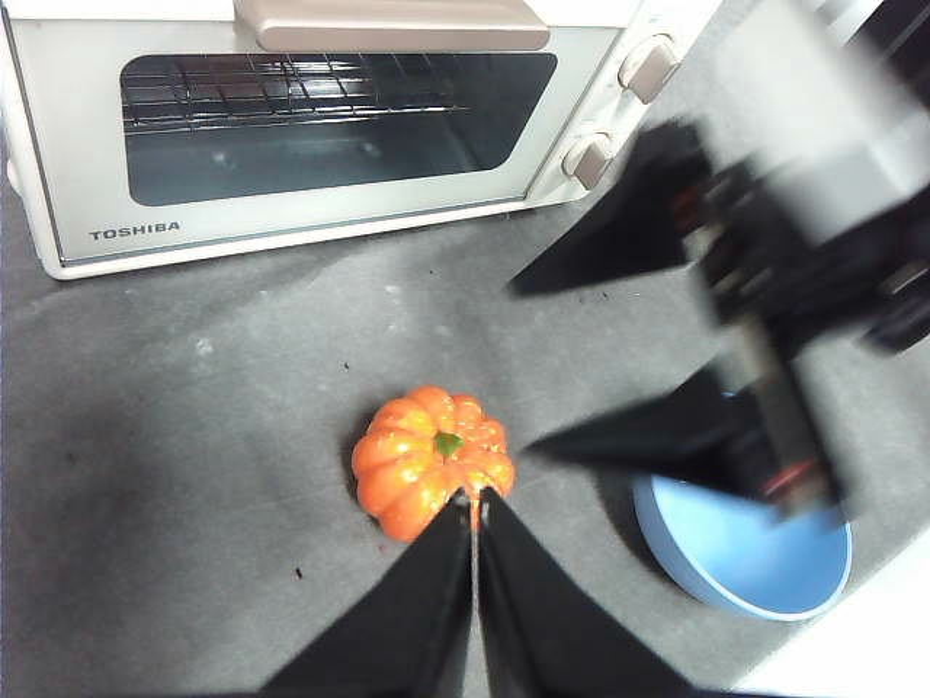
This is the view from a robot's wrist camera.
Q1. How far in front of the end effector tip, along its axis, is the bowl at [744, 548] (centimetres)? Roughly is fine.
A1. ~24 cm.

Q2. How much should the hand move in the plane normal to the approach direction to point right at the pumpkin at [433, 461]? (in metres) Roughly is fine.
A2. 0.02 m left, 0.10 m down.

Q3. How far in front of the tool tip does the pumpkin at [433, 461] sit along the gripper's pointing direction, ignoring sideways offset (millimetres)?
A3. ~189 mm.

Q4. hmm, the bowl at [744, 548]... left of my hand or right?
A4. Right.

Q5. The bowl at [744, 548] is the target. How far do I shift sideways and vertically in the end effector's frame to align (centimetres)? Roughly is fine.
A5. 17 cm right, 19 cm down.

